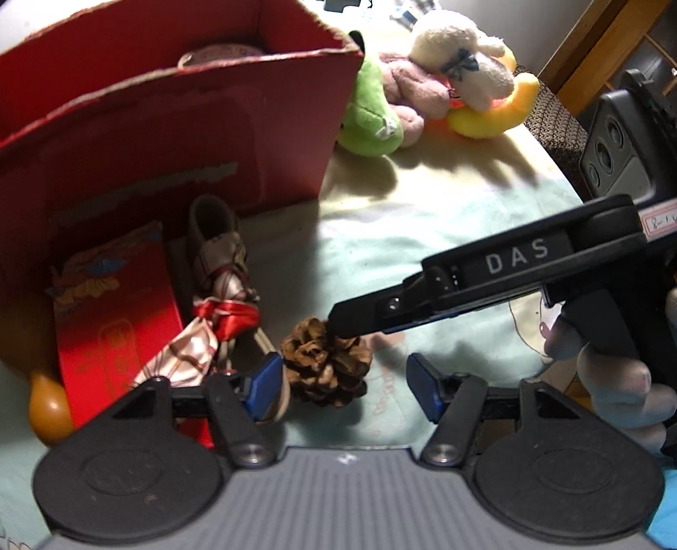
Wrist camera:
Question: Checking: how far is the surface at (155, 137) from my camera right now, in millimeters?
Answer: 125 millimeters

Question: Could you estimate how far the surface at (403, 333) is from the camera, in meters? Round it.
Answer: 0.20 meters

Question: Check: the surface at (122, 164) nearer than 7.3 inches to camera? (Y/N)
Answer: Y

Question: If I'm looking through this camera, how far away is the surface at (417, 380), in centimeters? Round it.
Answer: 12 centimeters

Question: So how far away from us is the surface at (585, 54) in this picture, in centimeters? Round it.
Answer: 76 centimeters

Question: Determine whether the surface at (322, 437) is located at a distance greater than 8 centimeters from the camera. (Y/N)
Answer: Y

